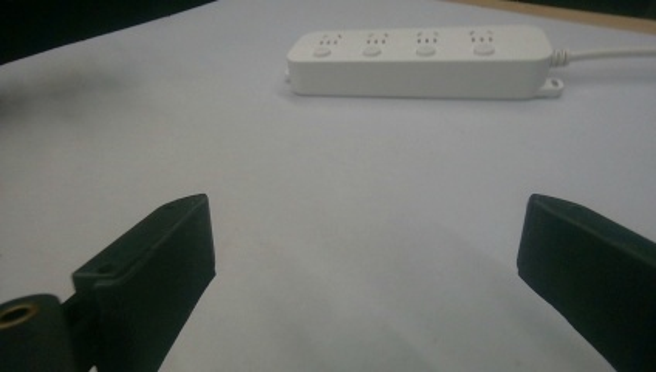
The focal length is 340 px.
The distance from the camera to the surface at column 344, row 58 exceeds that to the surface at column 322, row 233 by 0.086 metres.
The picture puts the surface at column 533, row 351 at a depth of 0.127 metres.
From the viewpoint of this photo, the surface at column 477, row 137 is 0.227 metres away.
The distance from the camera to the surface at column 344, row 197 is 0.199 metres.
